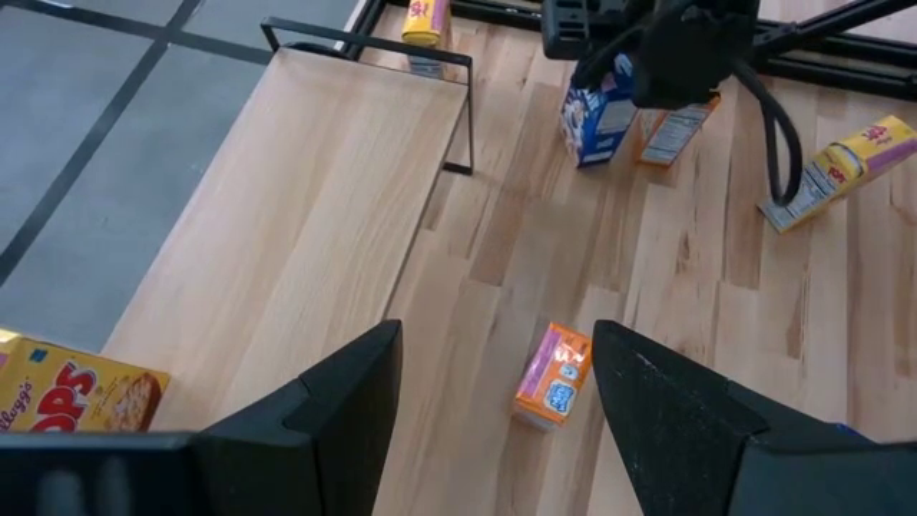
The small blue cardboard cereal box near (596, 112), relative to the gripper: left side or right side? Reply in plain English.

The small blue cardboard cereal box near (596, 112) is positioned to the gripper's right.

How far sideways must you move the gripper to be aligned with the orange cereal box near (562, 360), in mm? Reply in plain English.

To be in line with the orange cereal box near (562, 360), the fingertips should slide 66 millimetres to the right.

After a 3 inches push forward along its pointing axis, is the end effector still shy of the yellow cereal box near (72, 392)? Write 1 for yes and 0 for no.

1

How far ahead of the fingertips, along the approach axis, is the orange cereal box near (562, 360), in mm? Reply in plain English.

The forward distance from the fingertips along the approach axis to the orange cereal box near (562, 360) is 211 millimetres.

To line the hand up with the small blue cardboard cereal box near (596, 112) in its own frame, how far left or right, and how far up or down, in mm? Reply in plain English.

Aligning the claw with the small blue cardboard cereal box near (596, 112) in gripper coordinates takes 124 millimetres to the right and 38 millimetres up.

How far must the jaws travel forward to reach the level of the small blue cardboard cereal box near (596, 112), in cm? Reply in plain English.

Along where the gripper points, the separation between its tips and the small blue cardboard cereal box near (596, 112) is 39.2 centimetres.

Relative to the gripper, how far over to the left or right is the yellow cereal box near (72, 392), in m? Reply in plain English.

To line the gripper up with the yellow cereal box near (72, 392), it needs to move 0.230 metres to the left.

